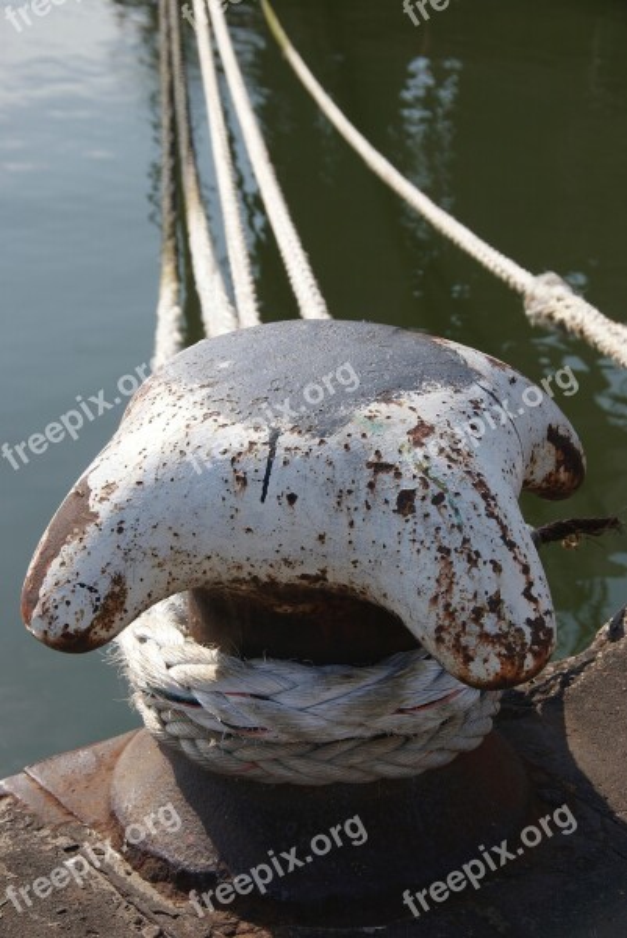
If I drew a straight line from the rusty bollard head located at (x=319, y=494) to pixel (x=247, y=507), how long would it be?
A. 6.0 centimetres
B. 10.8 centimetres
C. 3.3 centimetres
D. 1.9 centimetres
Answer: A
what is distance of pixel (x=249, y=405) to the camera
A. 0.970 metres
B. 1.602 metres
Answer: B
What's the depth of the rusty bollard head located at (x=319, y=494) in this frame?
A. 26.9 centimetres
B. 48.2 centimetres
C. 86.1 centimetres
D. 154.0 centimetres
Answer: D
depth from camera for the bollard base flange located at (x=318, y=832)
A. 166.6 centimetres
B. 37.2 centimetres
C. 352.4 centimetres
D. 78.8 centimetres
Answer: A
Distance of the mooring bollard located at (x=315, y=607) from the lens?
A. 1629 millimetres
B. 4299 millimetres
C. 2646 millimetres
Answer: A
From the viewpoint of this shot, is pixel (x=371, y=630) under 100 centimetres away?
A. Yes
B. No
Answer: B
